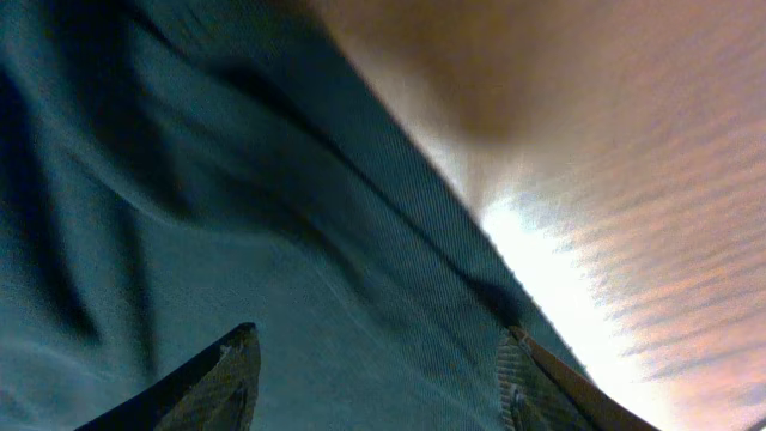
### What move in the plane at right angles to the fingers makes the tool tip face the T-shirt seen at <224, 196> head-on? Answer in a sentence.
You'd go 1.9 inches to the left and 1.0 inches up.

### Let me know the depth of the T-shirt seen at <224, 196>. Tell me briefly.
4.7 inches.

